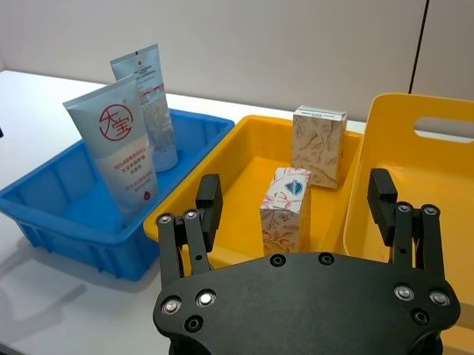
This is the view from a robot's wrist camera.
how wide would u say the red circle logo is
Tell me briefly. Looks like 1.3 inches.
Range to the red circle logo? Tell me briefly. About 13.0 inches from the camera.
